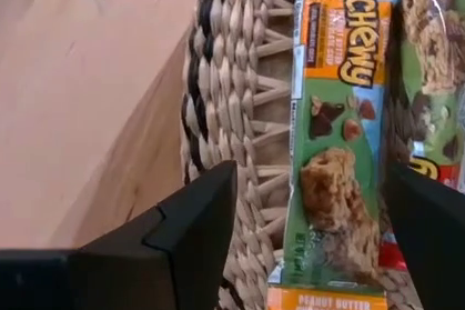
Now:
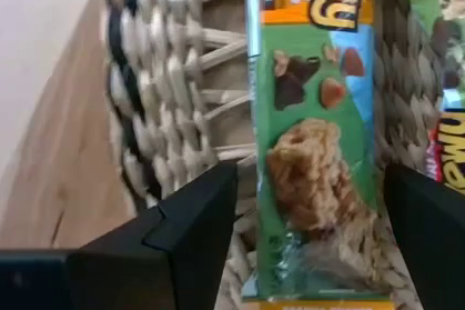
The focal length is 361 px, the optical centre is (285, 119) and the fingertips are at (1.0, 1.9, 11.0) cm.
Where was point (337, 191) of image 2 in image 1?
[350, 203]
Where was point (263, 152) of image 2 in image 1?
[297, 169]
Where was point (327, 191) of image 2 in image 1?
[342, 202]
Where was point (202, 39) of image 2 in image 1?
[256, 83]
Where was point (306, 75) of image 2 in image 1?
[334, 115]
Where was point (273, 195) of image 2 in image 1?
[302, 202]
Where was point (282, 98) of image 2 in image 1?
[314, 130]
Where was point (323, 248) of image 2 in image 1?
[336, 246]
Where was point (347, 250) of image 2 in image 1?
[354, 250]
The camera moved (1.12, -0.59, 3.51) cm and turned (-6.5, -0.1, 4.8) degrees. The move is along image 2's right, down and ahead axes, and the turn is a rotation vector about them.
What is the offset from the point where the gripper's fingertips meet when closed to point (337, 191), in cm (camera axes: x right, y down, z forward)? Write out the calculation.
Match in image 1: (350, 203)
Lens distortion: small
With the camera's turn undone = (350, 203) rotated by (6.5, 0.1, -4.8) degrees = (354, 155)
Parallax in y = 155 - 191 = -36 px
Pixels from centre = 155 - 119 = 36 px
Depth = (focal length × move down - pixels from centre × move ahead) / parallax = (361 × (-0.59) - 36 × 3.51) / (-36) = (-212.99 - 126.36) / (-36) = -339.35 / (-36) = 9.4 cm
Right of the camera = (x - centre x) × depth / focal length = (337 - 285) × 9.4 / 361 = 1.4 cm
Down from the camera = (y - centre y) × depth / focal length = (191 - 119) × 9.4 / 361 = 1.9 cm
Offset = (right, down, depth) - fingertips = (1.4, 1.9, 9.4) - (1.0, 1.9, 11.0) = (0.4, 0.0, -1.6) cm
If I closed now, would that point be between the fingertips? yes
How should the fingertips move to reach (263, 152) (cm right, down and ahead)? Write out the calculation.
Match in image 1: (297, 169)
Lens distortion: small
With the camera's turn undone = (297, 169) rotated by (6.5, 0.1, -4.8) degrees = (300, 127)
Parallax in x = 300 - 263 = 37 px
Pixels from centre = 300 - 285 = 15 px
Depth = (focal length × move right - pixels from centre × move ahead) / parallax = (361 × 1.12 - 15 × 3.51) / 37 = (404.32 - 52.65) / 37 = 351.67 / 37 = 9.5 cm
Right of the camera = (x - centre x) × depth / focal length = (263 - 285) × 9.5 / 361 = -0.6 cm
Down from the camera = (y - centre y) × depth / focal length = (152 - 119) × 9.5 / 361 = 0.9 cm
Offset = (right, down, depth) - fingertips = (-0.6, 0.9, 9.5) - (1.0, 1.9, 11.0) = (-1.6, -1.0, -1.5) cm
If I closed now, would that point be between the fingertips? maybe
